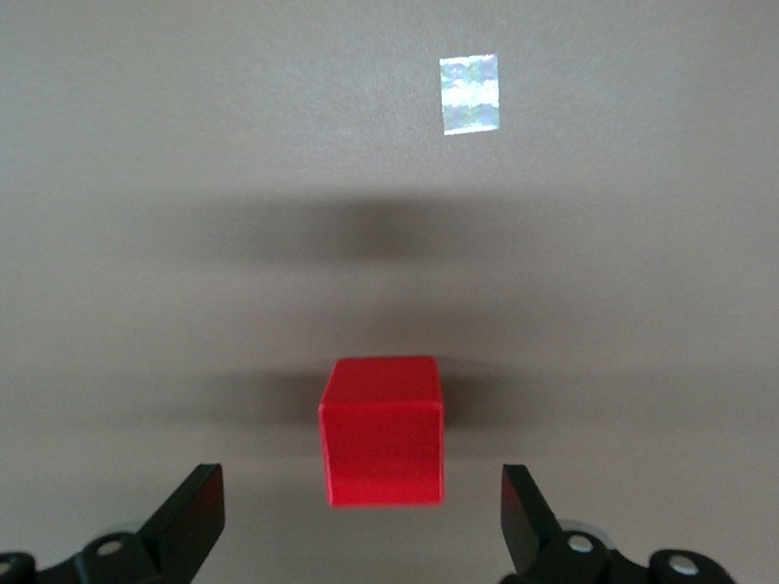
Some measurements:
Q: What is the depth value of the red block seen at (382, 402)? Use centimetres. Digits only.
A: 18.8
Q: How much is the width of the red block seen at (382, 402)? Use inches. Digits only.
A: 1.9
